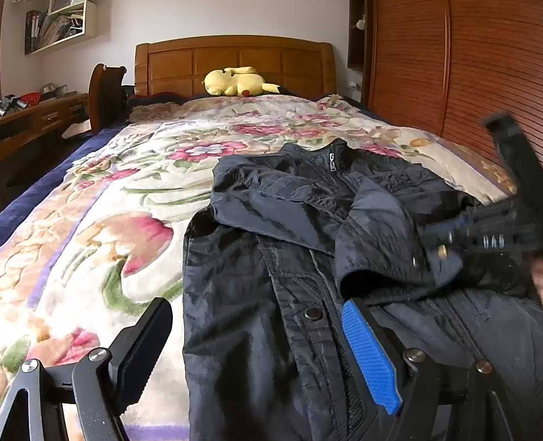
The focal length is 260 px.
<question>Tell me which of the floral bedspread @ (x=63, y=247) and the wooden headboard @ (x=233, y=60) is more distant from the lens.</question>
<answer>Between the wooden headboard @ (x=233, y=60) and the floral bedspread @ (x=63, y=247), the one that lies farther from the camera is the wooden headboard.</answer>
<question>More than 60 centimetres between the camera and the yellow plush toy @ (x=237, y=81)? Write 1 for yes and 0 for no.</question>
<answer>1</answer>
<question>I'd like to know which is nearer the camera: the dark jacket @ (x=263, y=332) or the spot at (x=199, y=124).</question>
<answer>Of the dark jacket @ (x=263, y=332) and the spot at (x=199, y=124), the lower depth value goes to the dark jacket @ (x=263, y=332).</answer>
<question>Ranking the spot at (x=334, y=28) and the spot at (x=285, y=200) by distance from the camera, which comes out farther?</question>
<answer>Of the spot at (x=334, y=28) and the spot at (x=285, y=200), the camera is farther from the spot at (x=334, y=28).</answer>
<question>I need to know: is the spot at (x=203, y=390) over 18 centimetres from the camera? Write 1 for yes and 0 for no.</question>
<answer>0</answer>
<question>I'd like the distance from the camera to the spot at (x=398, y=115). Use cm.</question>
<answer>The spot at (x=398, y=115) lies at roughly 127.8 centimetres from the camera.</answer>
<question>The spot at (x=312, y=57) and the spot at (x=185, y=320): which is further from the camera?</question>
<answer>In this photo, of the spot at (x=312, y=57) and the spot at (x=185, y=320), the more distant one is the spot at (x=312, y=57).</answer>
